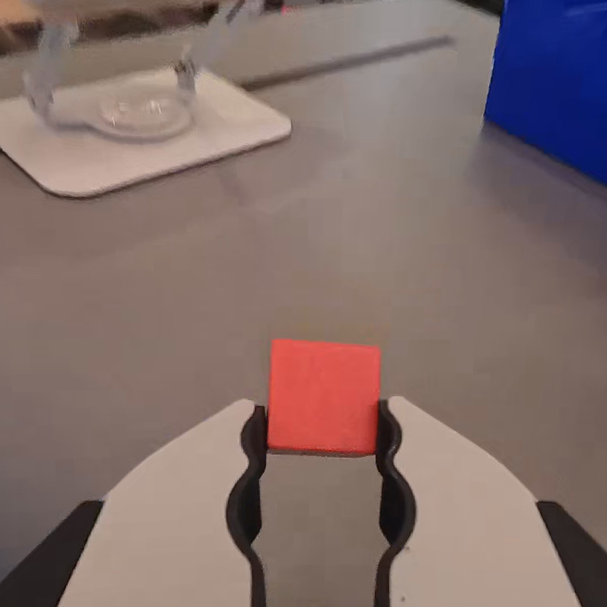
Is the surface at (314, 282) more in the foreground than the surface at (23, 494)?
Answer: no
Which of these is closer to the viewer: the surface at (419, 424) or the surface at (63, 389)?
Answer: the surface at (419, 424)
What's the straight distance from the surface at (314, 282) over to the surface at (23, 494)? No need to be exact.
Answer: 21 cm
What's the camera depth reading for the surface at (218, 235)? No need to be exact.
Answer: 41 cm
